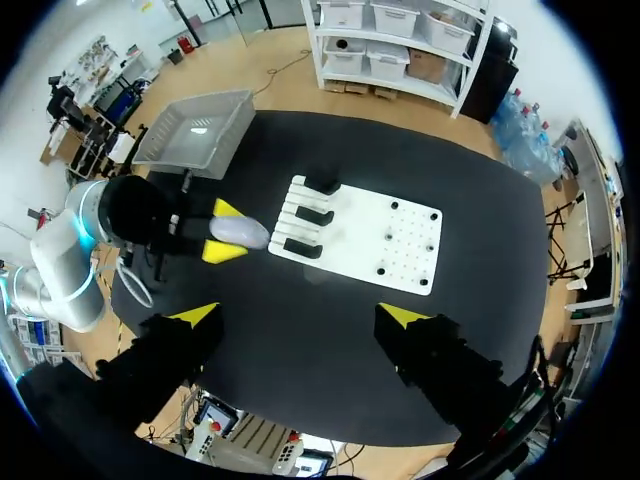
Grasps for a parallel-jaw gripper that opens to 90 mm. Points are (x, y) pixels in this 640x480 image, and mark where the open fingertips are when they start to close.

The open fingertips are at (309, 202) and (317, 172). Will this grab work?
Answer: Yes

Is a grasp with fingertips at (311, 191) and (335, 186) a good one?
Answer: No

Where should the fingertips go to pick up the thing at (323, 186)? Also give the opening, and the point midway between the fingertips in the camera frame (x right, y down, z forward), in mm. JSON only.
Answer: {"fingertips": [[318, 199], [327, 178]], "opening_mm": 45, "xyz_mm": [29, -80, 376]}

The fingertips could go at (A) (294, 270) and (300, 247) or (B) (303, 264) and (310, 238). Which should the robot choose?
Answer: B

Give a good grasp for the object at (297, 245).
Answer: [[301, 262], [308, 239]]

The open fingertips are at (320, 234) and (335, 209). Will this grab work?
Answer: Yes

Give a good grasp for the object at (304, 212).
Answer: [[312, 229], [319, 208]]

